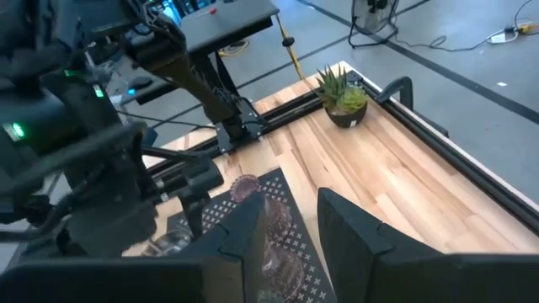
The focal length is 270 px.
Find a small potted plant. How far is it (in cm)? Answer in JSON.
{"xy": [345, 98], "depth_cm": 63.8}
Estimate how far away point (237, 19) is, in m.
1.158
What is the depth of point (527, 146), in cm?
138.1
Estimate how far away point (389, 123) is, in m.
0.640
